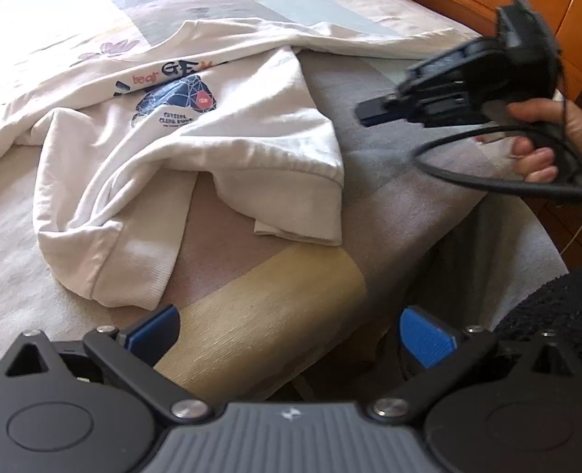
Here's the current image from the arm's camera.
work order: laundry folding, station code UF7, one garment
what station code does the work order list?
the station code listed is UF7.
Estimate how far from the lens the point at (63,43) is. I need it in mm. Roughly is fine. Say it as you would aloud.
Four hundred fifteen millimetres
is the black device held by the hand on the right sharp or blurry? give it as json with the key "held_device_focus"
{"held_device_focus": "blurry"}
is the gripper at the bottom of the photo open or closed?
it's open, with its two jaws spread apart.
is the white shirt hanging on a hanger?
no, it's lying spread out on the bedding.
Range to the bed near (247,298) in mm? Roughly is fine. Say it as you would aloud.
Two hundred twenty-five millimetres
